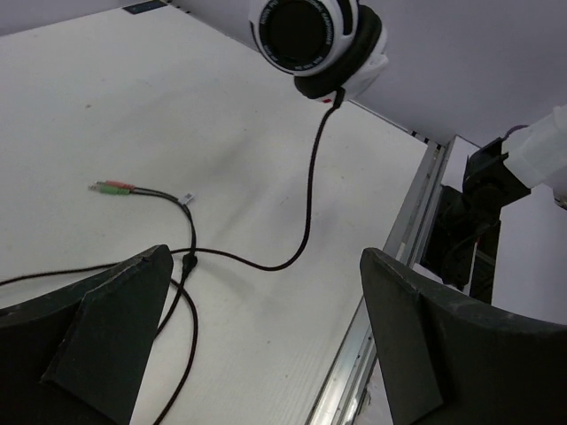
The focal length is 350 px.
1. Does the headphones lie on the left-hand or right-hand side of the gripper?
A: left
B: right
B
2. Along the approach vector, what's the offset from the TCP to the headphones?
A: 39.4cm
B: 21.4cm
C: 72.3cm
B
